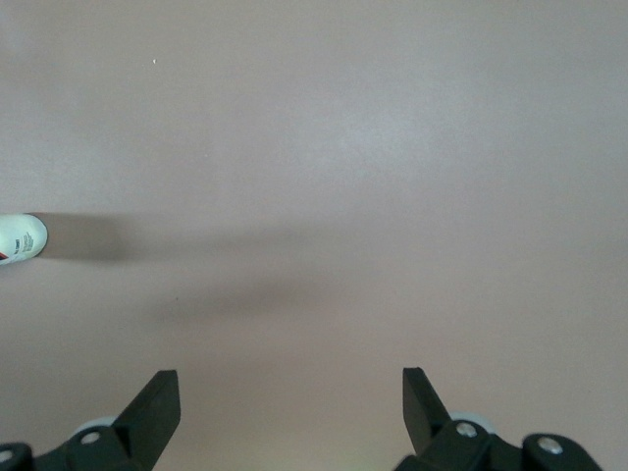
Distance from pixel (304,129) to pixel (128,437), in cm? Tell me briefly.
roughly 52.2 cm
quick check: pixel (245,323) or pixel (128,437) closer to cam? Tell me briefly.
Looks like pixel (128,437).
For this image, determine the depth of pixel (224,408). (Unit: cm) Tell me briefly.
The depth is 65.7 cm.
I need to know: is pixel (367,344) over 100 cm from the camera?
No.
